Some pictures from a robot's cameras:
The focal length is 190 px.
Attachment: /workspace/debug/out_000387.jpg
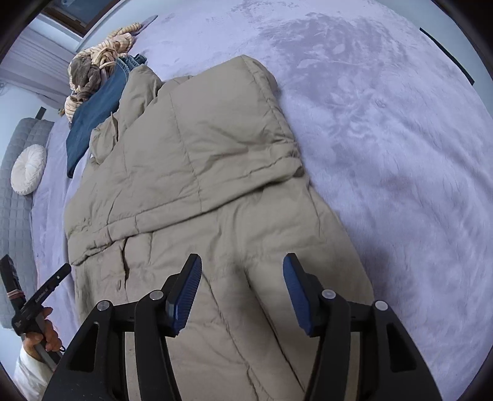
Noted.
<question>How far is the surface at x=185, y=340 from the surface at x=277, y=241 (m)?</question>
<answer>0.153 metres</answer>
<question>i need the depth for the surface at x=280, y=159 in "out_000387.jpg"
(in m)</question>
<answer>0.169 metres</answer>
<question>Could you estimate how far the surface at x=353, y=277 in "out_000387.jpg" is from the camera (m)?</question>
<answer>0.137 metres</answer>
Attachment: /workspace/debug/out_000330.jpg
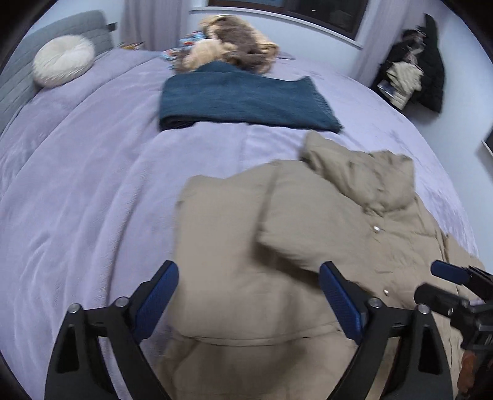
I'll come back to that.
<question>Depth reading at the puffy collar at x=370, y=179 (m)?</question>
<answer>0.260 metres</answer>
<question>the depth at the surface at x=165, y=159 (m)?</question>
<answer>0.267 metres</answer>
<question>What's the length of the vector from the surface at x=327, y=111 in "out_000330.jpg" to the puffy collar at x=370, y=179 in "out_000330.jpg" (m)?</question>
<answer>0.262 metres</answer>
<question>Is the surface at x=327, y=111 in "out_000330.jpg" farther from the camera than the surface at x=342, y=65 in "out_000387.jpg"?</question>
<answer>Yes</answer>
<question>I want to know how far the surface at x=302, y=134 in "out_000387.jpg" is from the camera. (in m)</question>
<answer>0.195 metres</answer>
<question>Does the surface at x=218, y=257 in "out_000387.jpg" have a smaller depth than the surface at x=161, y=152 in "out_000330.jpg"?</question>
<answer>Yes</answer>
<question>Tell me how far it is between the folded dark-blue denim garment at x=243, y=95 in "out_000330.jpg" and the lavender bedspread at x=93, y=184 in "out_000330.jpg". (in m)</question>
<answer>0.365 metres</answer>
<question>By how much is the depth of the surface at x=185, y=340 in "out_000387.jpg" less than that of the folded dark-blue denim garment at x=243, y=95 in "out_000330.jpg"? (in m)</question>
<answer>0.224 metres</answer>
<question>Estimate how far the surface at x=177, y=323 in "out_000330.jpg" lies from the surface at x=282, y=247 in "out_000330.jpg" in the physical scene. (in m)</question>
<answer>0.115 metres</answer>
